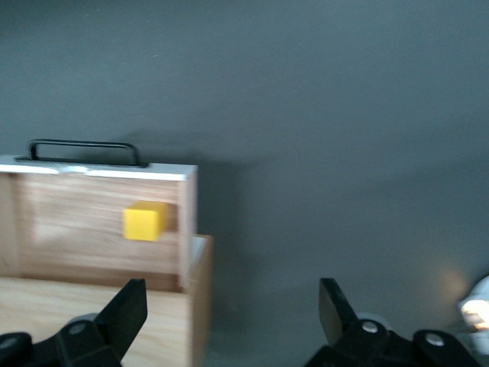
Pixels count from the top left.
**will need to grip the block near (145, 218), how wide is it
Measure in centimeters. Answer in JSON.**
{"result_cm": 6.5}

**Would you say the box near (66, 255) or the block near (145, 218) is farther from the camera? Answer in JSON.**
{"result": "box"}

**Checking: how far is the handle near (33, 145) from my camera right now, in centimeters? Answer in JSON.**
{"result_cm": 46.2}

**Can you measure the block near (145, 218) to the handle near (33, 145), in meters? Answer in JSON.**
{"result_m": 0.215}

